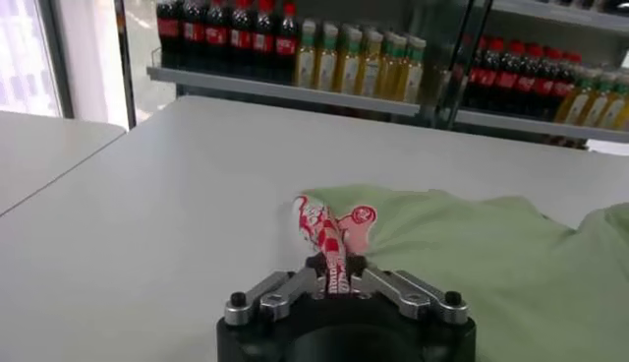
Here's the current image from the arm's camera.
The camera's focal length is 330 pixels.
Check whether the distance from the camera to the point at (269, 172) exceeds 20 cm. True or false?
True

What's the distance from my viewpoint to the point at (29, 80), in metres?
1.657 m

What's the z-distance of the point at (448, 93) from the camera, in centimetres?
101.0 cm

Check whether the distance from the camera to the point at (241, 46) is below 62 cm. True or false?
False

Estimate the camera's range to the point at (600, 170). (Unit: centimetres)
53.4 cm

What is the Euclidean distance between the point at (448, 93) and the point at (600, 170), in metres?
0.547 m

